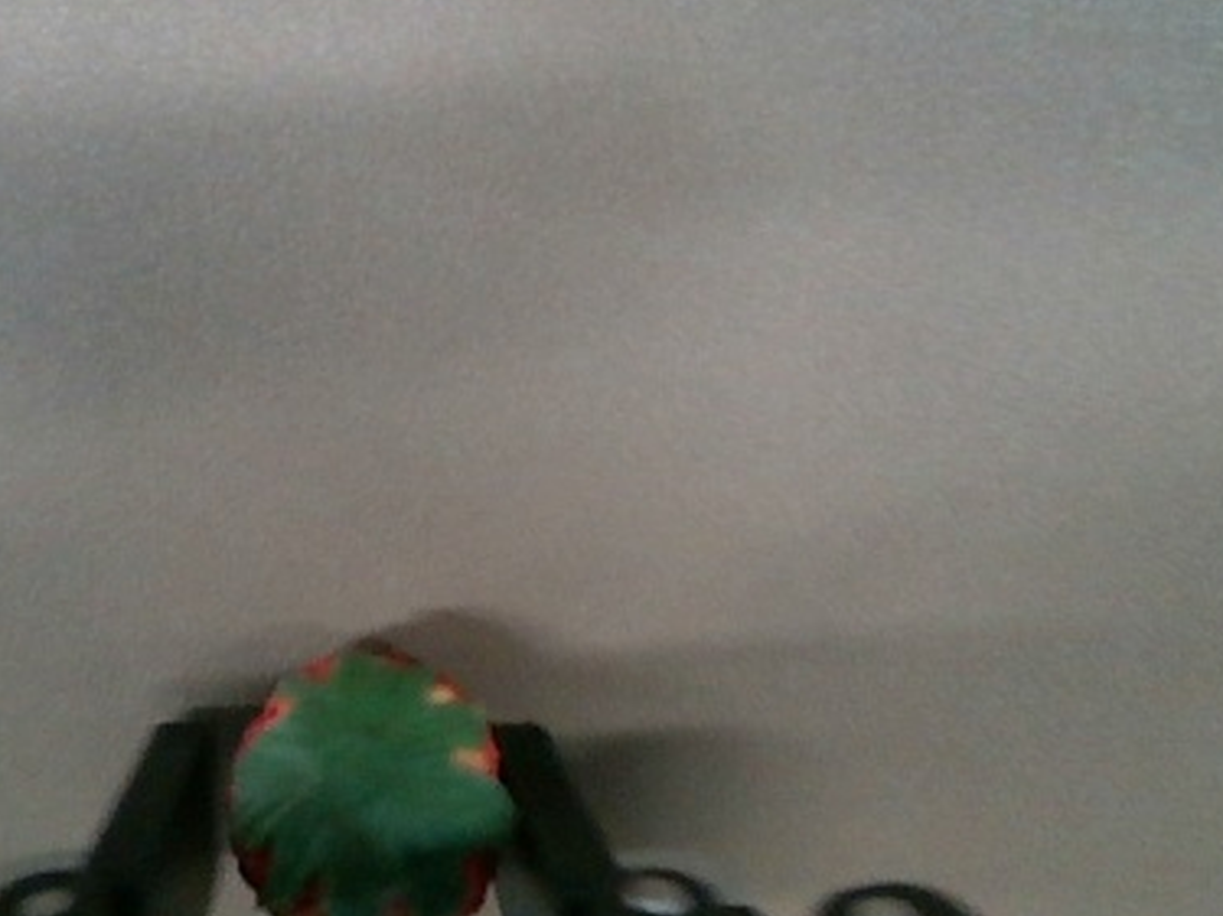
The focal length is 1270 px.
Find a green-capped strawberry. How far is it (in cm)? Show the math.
Pixel: (363, 793)
Opposite edges: (242, 736), (496, 863)
Apparent size = sqrt((496 - 242)**2 + (863 - 736)**2) = 284 px
Physical size ~ 3.0 cm
Depth = focal length * physical size / apparent size = 1270 * 3.0 / 284 = 13.4 cm
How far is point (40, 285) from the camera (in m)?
0.141
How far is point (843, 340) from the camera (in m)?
0.131
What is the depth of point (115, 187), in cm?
13.8
